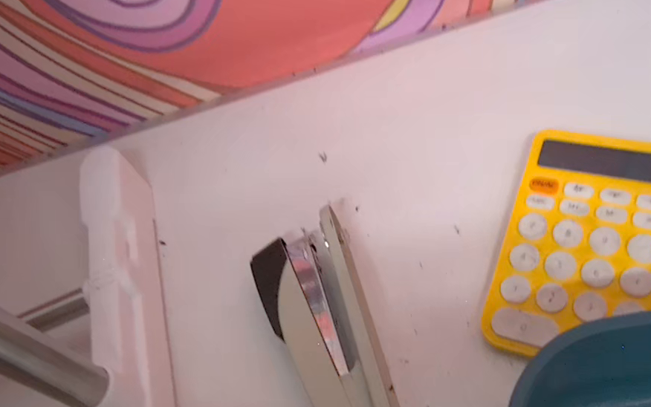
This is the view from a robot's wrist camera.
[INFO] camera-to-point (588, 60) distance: 14.8 inches.
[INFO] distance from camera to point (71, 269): 15.7 inches.
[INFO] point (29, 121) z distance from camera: 19.7 inches.
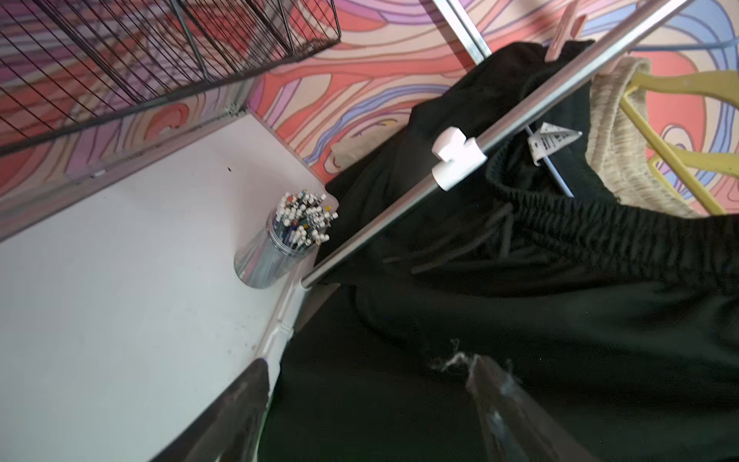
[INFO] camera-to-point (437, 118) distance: 13.7 inches.
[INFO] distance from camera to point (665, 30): 16.6 inches.
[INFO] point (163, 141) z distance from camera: 19.2 inches.
